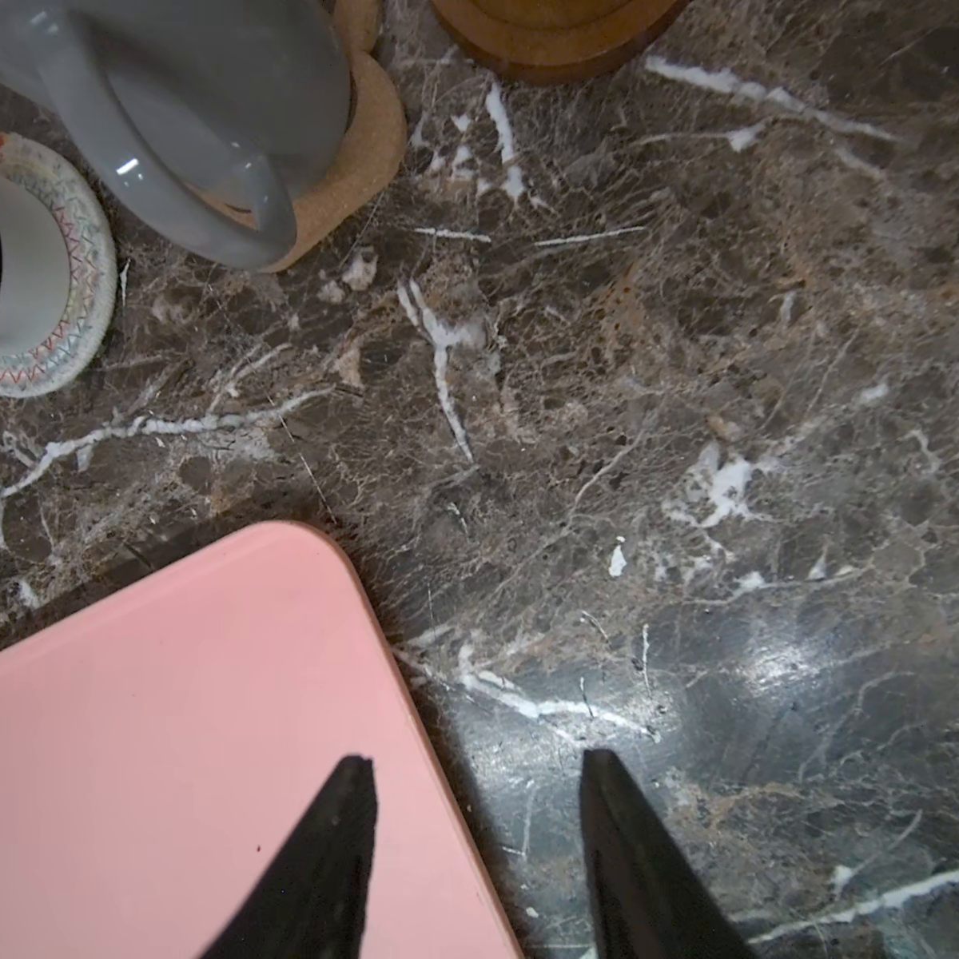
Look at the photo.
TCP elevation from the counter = 12.3cm.
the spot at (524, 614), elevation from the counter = 0.0cm.
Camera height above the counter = 20.9cm.
